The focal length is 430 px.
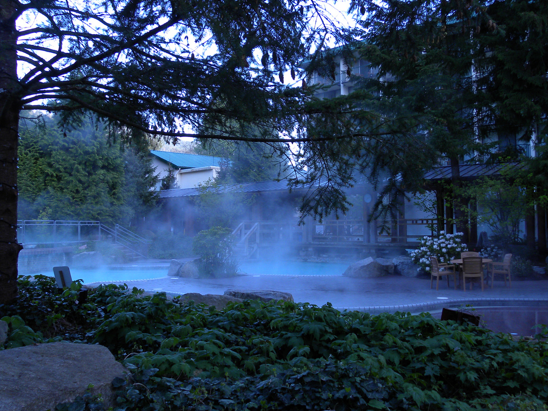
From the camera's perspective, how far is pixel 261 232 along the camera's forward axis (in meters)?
19.9

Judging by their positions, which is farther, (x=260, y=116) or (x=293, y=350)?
(x=260, y=116)

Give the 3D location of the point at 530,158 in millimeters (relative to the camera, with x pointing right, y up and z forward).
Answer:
(6332, 1162, 10779)

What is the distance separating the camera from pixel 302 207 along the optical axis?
488 cm

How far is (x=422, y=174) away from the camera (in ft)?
15.3

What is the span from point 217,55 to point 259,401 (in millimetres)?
2929

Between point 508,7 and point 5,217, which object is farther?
point 508,7

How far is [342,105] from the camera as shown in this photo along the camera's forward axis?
4312 millimetres

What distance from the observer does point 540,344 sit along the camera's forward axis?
136 inches

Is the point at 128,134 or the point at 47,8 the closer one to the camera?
the point at 47,8

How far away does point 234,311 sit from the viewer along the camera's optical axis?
3.90 m

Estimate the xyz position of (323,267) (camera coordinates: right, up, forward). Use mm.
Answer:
(2031, -2562, 17717)

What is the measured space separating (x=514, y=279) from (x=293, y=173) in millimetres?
8779

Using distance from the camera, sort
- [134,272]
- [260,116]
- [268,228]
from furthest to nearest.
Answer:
[268,228], [134,272], [260,116]

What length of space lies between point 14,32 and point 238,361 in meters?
3.46

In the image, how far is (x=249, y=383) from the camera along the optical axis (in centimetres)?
246

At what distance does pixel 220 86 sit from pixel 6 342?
8.70 feet

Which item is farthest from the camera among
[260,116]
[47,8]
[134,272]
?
[134,272]

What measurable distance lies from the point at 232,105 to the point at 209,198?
16036 millimetres

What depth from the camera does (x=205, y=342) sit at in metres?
2.86

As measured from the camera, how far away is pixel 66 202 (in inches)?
718

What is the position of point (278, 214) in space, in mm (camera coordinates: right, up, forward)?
(192, -465, 21145)

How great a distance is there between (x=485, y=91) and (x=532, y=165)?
7.33 feet
